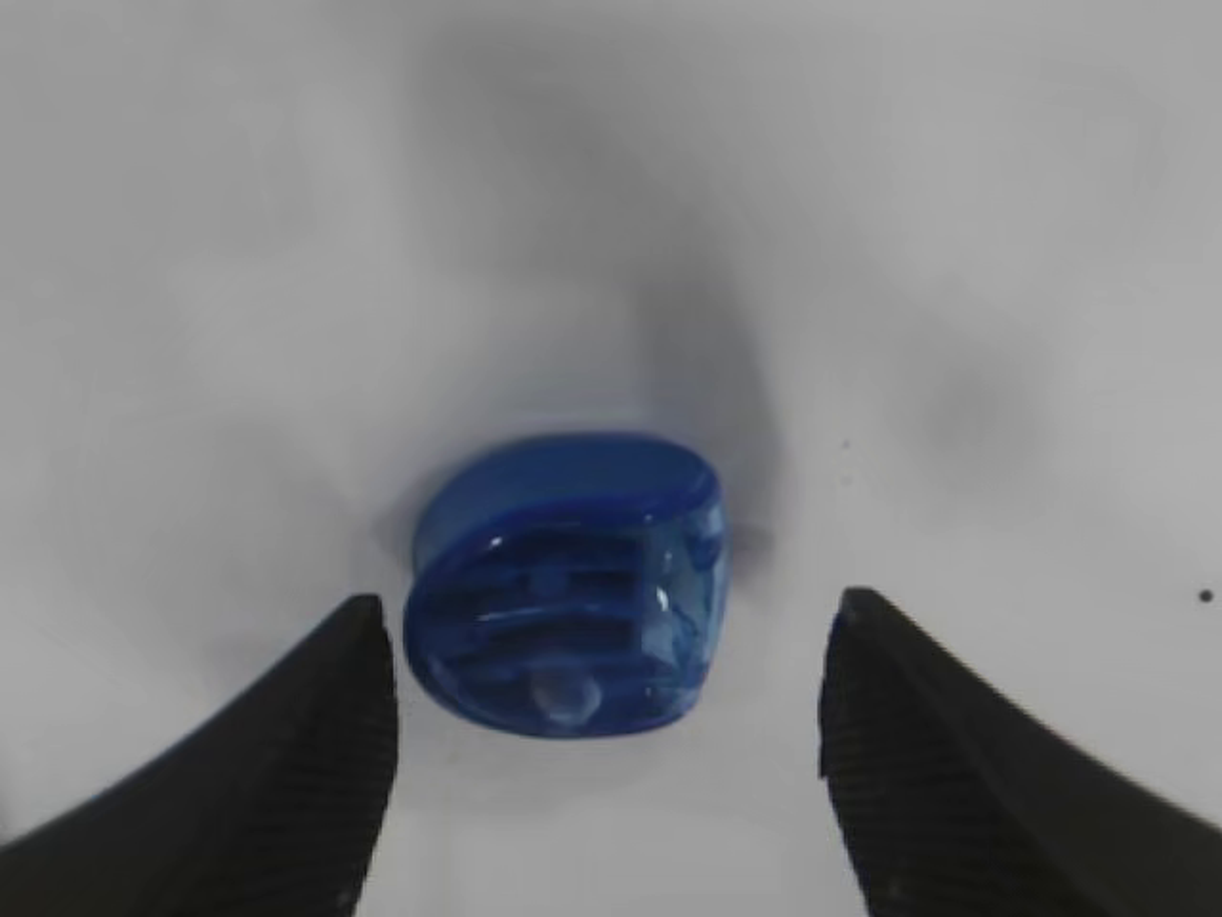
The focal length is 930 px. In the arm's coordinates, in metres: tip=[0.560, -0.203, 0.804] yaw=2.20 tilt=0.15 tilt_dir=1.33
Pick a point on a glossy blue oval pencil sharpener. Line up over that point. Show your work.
Glossy blue oval pencil sharpener: at (566, 602)
Spot straight below the gripper: (606, 618)
Offset right in the picture ≈ -0.006 m
Offset up in the picture ≈ 0.008 m
Picture right, in the arm's axes = (cos(yaw), sin(yaw)) = (cos(2.20), sin(2.20)) = (-0.589, 0.808)
Picture up, in the arm's axes = (-sin(yaw), cos(yaw)) = (-0.808, -0.589)
Move = offset right · picture right + offset up · picture up = -0.006 · (-0.589, 0.808) + 0.008 · (-0.808, -0.589) = (-0.003, -0.010) m
New position = tip + move = (0.560, -0.203) + (-0.003, -0.010) = (0.557, -0.213) m
Length of the move = √((-0.003)² + (-0.010)²) = 0.010 m
Already lined up (within 0.02 m)? 0.010 < 0.02, so yes
